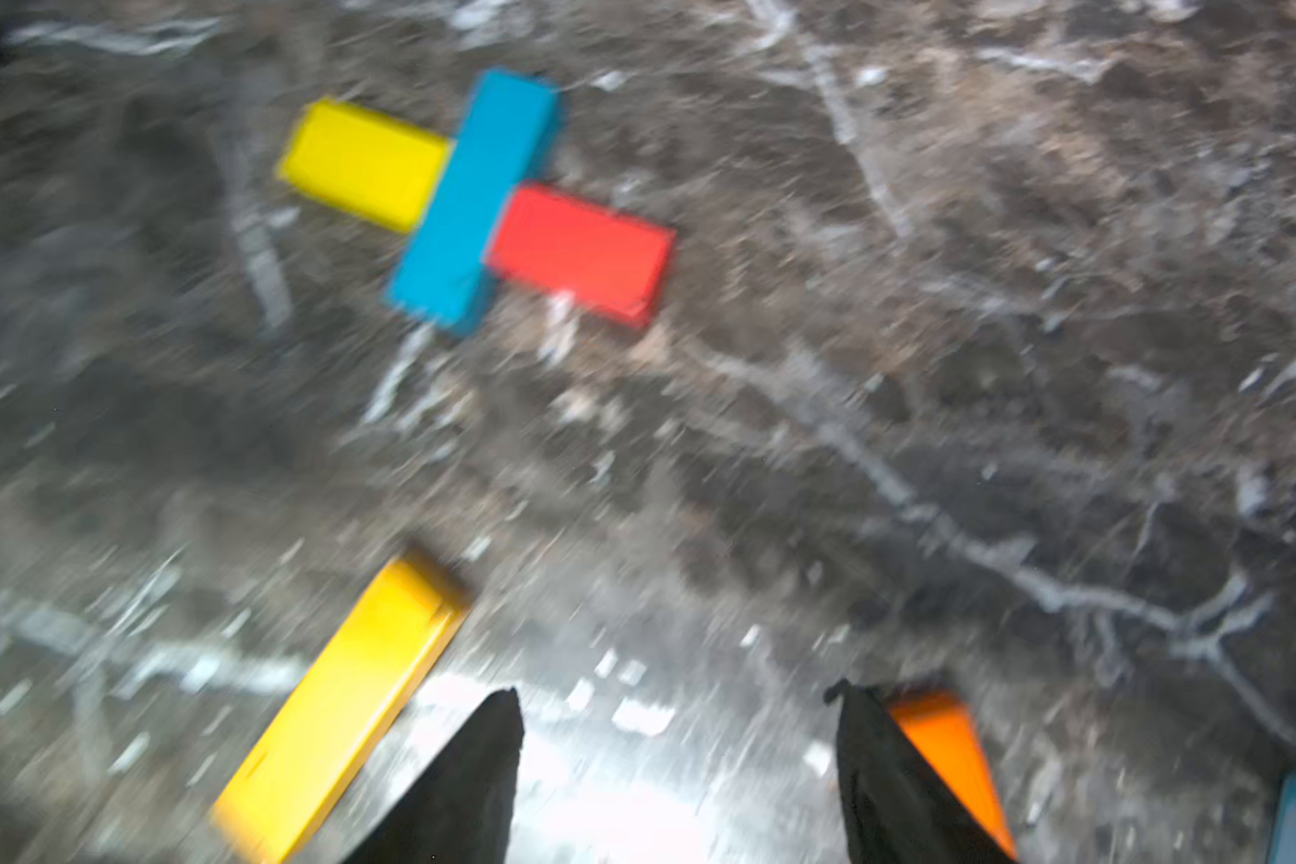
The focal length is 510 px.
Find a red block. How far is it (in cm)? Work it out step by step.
Pixel: (575, 248)
Edges: (498, 225), (660, 280)
Span in pixels = √((660 − 498)² + (280 − 225)²) = 171 px
Real span ≈ 6.2 cm
Depth = focal length × real span ÷ span in pixels = 510 × 6.2 ÷ 171 = 18.5 cm
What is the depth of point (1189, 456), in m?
0.166
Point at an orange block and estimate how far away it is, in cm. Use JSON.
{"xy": [936, 721], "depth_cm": 15.0}
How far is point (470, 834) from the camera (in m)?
0.073
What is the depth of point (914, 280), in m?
0.181
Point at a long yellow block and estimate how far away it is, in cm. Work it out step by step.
Pixel: (283, 790)
Edges: (301, 682), (379, 738)
Span in pixels = √((379 − 301)² + (738 − 682)²) = 96 px
Real span ≈ 3.1 cm
Depth = focal length × real span ÷ span in pixels = 510 × 3.1 ÷ 96 = 16.5 cm
